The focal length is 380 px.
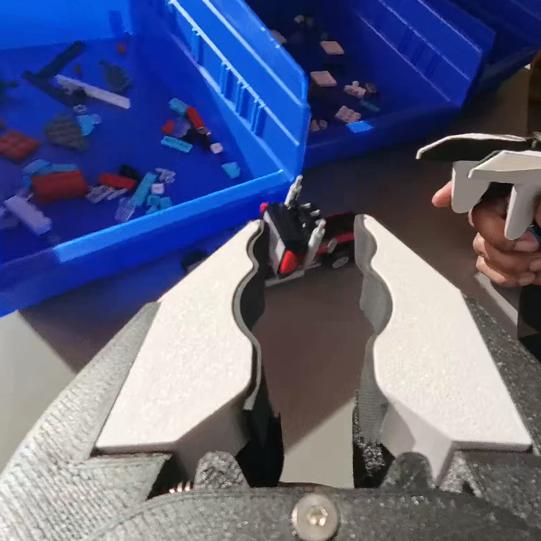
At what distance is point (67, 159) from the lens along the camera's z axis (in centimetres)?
31.9

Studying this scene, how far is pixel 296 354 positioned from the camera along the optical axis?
0.262m

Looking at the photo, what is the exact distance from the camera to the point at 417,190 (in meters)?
0.370

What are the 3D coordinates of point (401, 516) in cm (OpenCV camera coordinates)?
(1.8, 3.3, 4.9)

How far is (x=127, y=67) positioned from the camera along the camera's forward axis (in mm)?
388

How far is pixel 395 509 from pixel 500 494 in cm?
1.8

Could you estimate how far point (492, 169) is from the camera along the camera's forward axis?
203 millimetres

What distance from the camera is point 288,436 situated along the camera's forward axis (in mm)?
234

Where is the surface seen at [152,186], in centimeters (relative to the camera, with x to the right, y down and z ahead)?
(-9.0, -6.6, 30.9)

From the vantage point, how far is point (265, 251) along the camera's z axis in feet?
0.422

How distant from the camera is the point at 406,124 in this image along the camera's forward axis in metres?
0.349

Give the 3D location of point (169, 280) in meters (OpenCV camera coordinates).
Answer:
(-0.069, 0.007, 0.278)

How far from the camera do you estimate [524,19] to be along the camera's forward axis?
0.489 m
